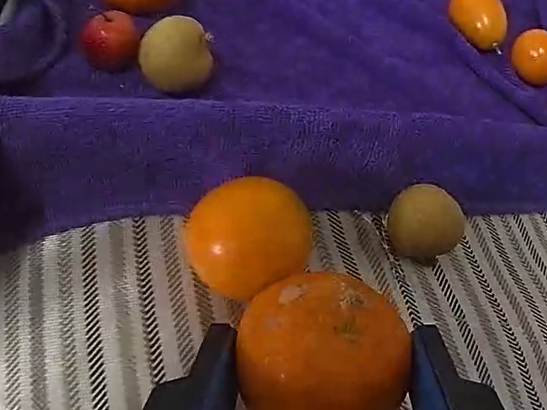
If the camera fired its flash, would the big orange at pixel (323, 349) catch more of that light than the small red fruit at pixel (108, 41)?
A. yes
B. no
A.
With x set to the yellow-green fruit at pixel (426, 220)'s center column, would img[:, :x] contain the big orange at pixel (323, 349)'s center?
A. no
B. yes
B.
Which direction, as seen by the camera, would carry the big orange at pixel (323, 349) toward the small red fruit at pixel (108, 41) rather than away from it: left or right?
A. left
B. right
A.
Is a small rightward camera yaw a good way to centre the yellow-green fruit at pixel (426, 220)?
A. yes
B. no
A.
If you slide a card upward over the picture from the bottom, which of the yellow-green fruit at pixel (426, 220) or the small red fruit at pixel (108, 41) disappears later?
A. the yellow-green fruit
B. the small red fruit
B.
